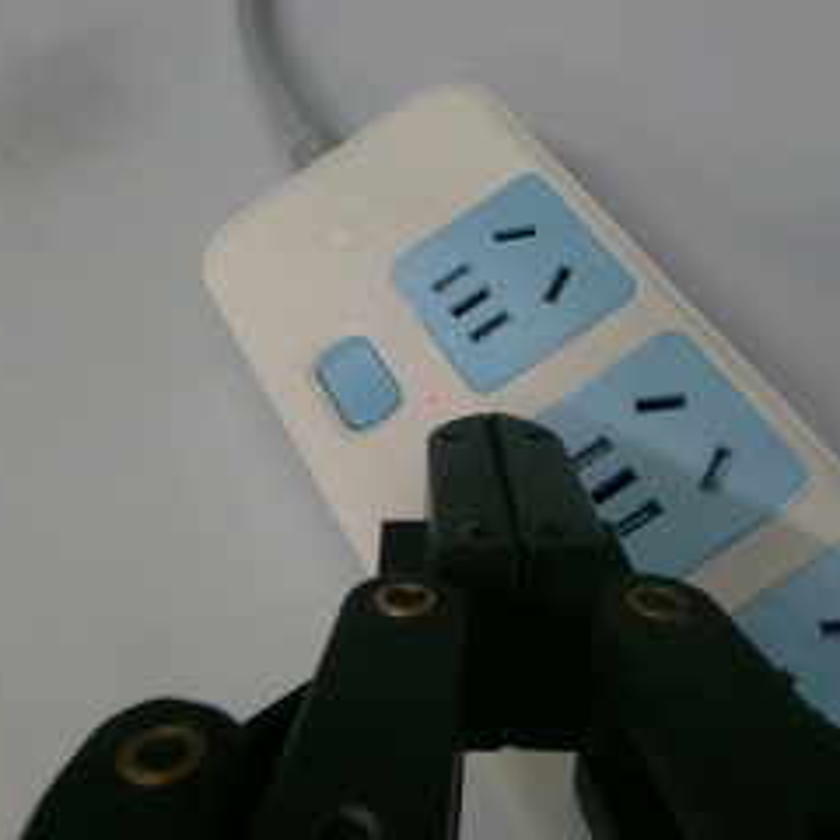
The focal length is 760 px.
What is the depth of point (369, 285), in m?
0.14
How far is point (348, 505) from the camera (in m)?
0.13
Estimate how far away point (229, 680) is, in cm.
15.3
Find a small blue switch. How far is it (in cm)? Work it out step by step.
Location: (358, 379)
Edges: (330, 400), (383, 365)
Size in the image = sqrt((383 - 330)**2 + (400 - 365)**2) = 64 px
Actual size ~ 1.1 cm
Distance = focal length * actual size / size in the image = 760 * 1.1 / 64 = 13.1 cm
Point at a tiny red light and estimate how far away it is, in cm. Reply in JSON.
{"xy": [432, 397], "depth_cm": 13.3}
